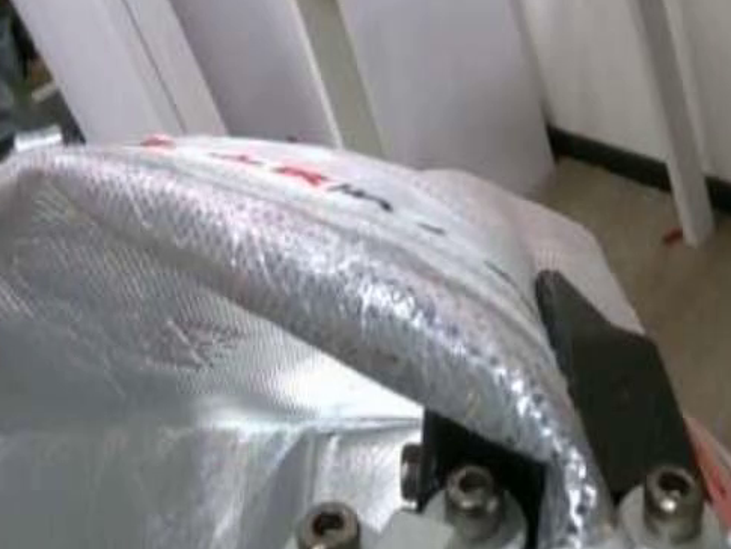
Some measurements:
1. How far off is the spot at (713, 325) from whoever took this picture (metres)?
About 1.060 m
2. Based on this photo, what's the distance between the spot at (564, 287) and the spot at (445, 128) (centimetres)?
About 138.3 cm
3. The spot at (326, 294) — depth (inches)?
About 4.6 in
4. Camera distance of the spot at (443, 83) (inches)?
About 58.2 in
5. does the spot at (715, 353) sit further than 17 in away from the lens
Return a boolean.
True
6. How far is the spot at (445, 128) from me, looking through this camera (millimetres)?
About 1499 mm
